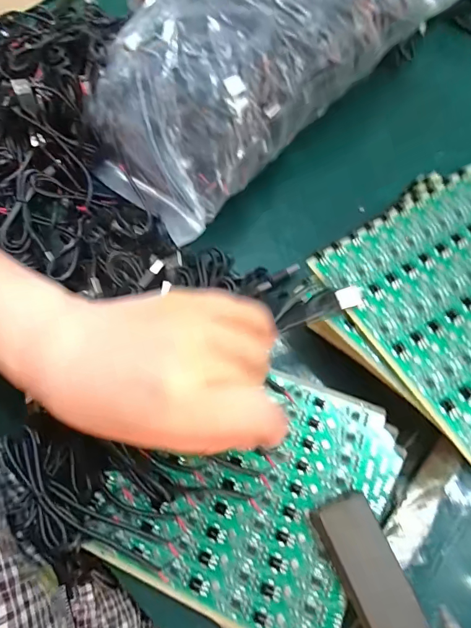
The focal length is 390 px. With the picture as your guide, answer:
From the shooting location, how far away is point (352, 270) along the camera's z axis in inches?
10.32

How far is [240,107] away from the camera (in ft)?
0.934

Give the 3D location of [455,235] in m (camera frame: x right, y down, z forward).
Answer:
(0.145, -0.054, 0.271)

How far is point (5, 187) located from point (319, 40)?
287mm

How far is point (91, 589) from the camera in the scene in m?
0.292

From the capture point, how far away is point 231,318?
7.56 inches

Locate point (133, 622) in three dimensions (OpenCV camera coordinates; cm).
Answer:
(-8.1, 23.6, 31.5)

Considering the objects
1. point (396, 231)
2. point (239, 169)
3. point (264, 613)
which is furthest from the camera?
point (239, 169)

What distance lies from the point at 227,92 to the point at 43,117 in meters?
0.178

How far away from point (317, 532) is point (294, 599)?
0.117 ft

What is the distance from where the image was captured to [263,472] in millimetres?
254

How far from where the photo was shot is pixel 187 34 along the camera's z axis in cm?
27.3

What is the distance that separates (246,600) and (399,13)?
0.425 metres

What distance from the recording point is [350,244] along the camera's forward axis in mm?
270

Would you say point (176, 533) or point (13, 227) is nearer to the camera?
point (176, 533)

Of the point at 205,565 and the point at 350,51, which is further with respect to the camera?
the point at 350,51

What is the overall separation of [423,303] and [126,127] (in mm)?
254

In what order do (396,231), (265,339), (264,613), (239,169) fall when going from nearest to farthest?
1. (265,339)
2. (264,613)
3. (396,231)
4. (239,169)

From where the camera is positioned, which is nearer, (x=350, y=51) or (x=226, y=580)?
(x=226, y=580)

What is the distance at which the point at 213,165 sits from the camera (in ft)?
0.969

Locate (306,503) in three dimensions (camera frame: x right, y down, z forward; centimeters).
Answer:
(4.1, 11.2, 24.8)

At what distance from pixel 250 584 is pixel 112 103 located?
350 millimetres

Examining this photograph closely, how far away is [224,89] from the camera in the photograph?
27.8 centimetres
